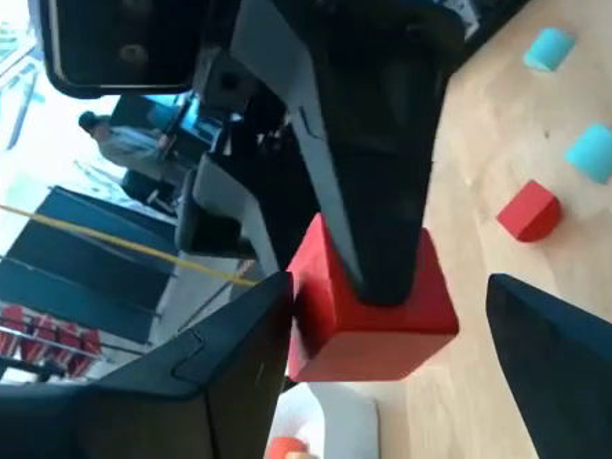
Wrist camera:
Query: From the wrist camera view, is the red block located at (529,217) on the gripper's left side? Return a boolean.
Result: False
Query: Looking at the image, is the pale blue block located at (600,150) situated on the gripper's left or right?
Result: right
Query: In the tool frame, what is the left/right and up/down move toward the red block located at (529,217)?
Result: It's 10.5 centimetres right and 4.8 centimetres down in the gripper's frame.
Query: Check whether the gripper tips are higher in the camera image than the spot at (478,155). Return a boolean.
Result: False.
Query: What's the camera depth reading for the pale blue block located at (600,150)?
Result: The depth is 28.6 centimetres.
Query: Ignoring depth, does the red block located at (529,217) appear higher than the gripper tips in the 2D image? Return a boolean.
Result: True.
